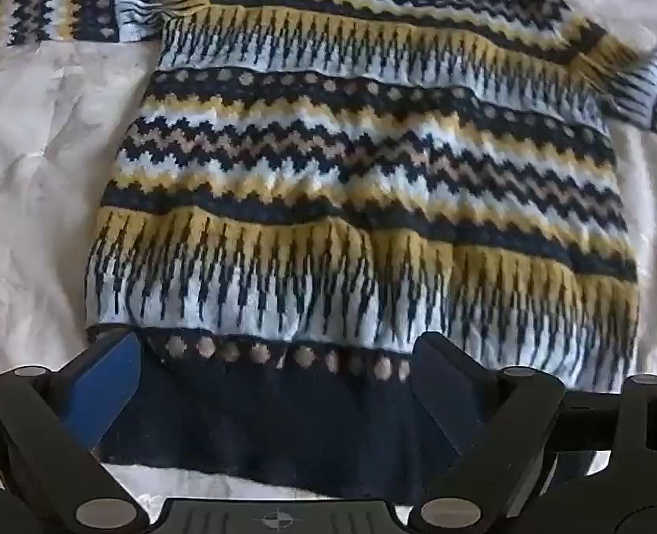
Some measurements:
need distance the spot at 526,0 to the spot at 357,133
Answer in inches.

Roughly 10.3 inches.

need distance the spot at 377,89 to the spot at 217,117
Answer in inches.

Roughly 4.8 inches.

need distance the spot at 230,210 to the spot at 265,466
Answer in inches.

Roughly 6.2 inches.

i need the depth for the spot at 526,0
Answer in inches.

Roughly 20.0 inches.

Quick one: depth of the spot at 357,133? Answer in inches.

Roughly 15.9 inches.

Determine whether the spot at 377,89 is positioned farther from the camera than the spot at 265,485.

Yep.

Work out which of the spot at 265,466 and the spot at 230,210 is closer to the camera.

The spot at 265,466.

